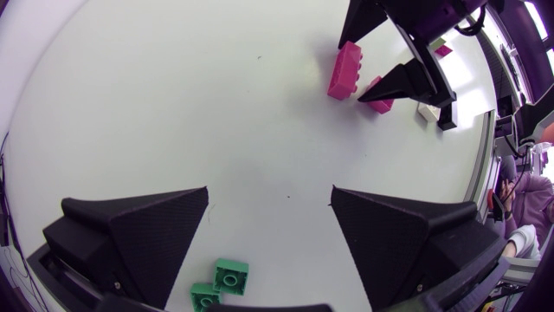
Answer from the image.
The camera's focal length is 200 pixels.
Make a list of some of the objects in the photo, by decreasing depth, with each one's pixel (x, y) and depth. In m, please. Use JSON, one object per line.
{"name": "white toy brick", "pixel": [431, 113], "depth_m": 0.200}
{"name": "pink toy brick", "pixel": [382, 107], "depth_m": 0.196}
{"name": "pink toy brick", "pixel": [342, 85], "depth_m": 0.182}
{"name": "green toy brick", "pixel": [230, 276], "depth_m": 0.161}
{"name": "green toy brick", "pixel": [202, 295], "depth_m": 0.149}

